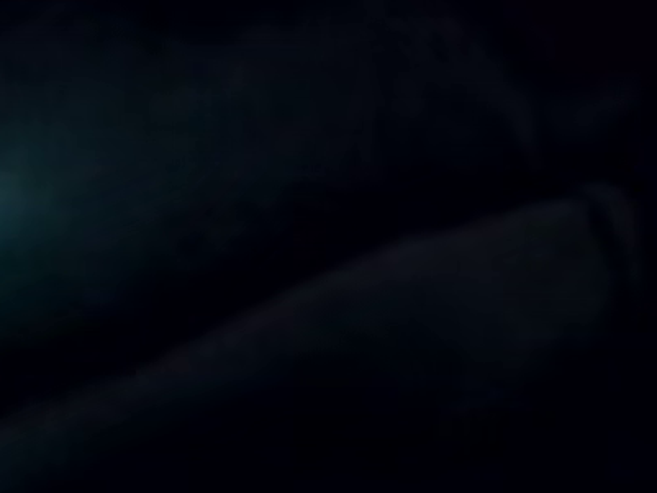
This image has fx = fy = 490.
<question>Work out how far the point at <412, 123> is from the camera's viewpoint. Answer in meters.</question>
<answer>It's about 0.093 m away.</answer>
<question>Could you estimate how far the point at <341, 43> is from the camera in meters?</question>
<answer>I'd say 0.095 m.</answer>
<question>Could you estimate how far the point at <374, 125> is from the camera in meters?</question>
<answer>It's 0.095 m away.</answer>
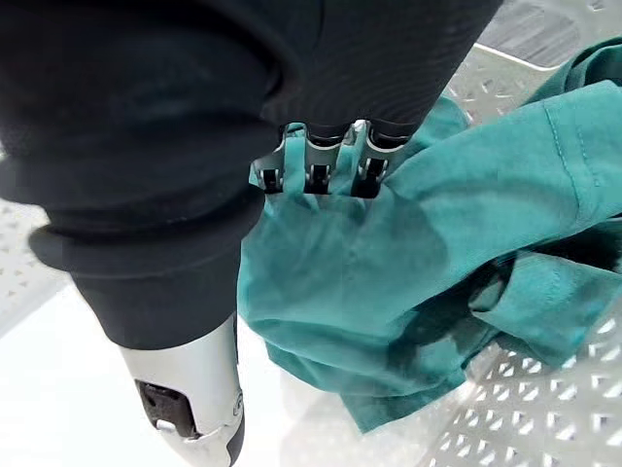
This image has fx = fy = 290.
<question>Work out how far the point at <113, 296> is from the camera's viewpoint. Answer in meters.</question>
<answer>It's about 0.057 m away.</answer>
<question>Could you estimate how far the point at <316, 89> is from the camera in meters?</question>
<answer>I'd say 0.069 m.</answer>
<question>Could you estimate how far the point at <461, 252> is from the camera in meters?</question>
<answer>It's 0.131 m away.</answer>
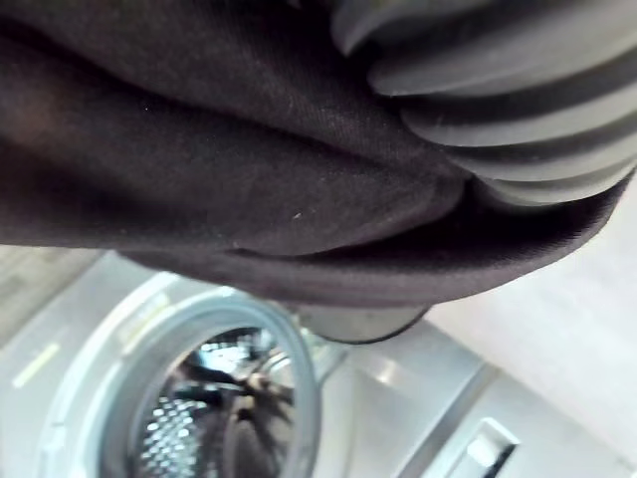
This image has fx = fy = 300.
<question>Work out how far the point at <548, 373> is from the camera's viewpoint. Answer in meters.</question>
<answer>It's about 0.267 m away.</answer>
<question>Could you estimate how far the point at <205, 241> is from the camera in meters?</question>
<answer>I'd say 0.069 m.</answer>
<question>Could you estimate how far the point at <42, 147> is from the camera in meters?</question>
<answer>It's 0.054 m away.</answer>
